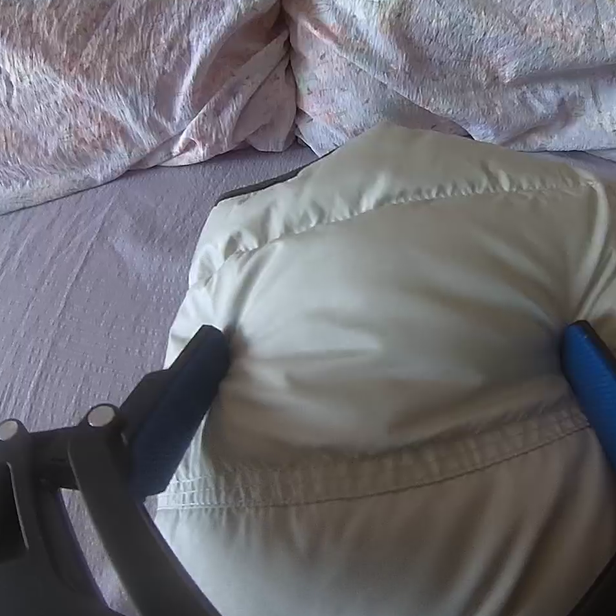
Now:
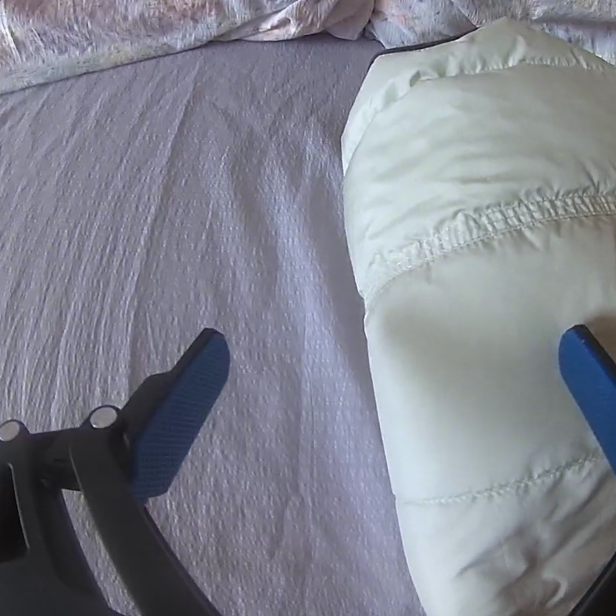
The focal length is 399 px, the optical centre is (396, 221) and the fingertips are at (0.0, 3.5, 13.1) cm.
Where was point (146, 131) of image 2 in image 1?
[52, 276]
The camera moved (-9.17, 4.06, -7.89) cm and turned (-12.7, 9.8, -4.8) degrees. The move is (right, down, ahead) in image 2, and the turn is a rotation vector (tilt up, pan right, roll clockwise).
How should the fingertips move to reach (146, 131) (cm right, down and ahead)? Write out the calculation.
Match in image 1: (52, 276)
Lens distortion: too large to triangulate
Depth by eye ≈ 23.0 cm
Right of the camera ≈ -17.2 cm
Down from the camera ≈ -6.2 cm
From the fingertips = (right, down, depth) − fingertips = (-17.2, -6.2, 23.0) − (0.0, 3.5, 13.1) = (-17.2, -9.7, 9.9) cm
Is that point where the fingertips would close? no
